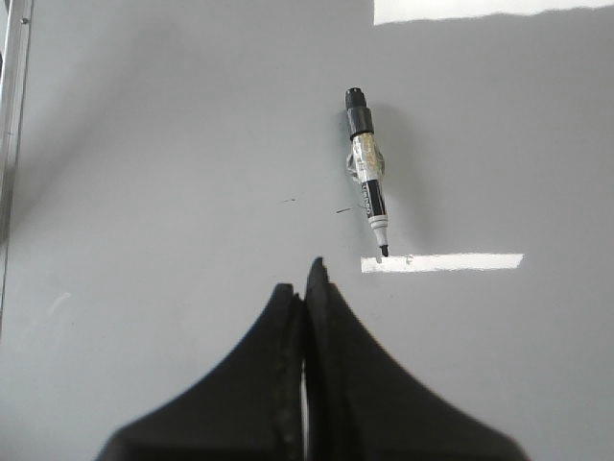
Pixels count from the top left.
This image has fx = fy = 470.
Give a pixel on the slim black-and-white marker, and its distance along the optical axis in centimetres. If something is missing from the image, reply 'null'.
(x=366, y=173), 35.8 cm
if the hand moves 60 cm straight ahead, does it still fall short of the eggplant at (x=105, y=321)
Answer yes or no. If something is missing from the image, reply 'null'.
null
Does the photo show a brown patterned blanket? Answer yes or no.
no
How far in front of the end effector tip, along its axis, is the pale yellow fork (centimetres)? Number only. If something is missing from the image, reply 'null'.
null
